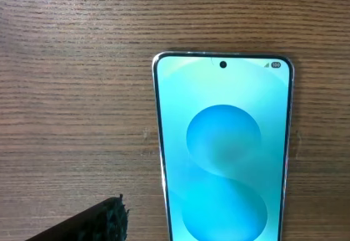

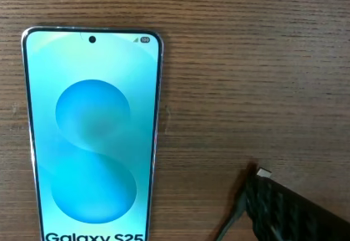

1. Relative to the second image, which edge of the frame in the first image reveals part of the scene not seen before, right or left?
Left
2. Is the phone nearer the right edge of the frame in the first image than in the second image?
Yes
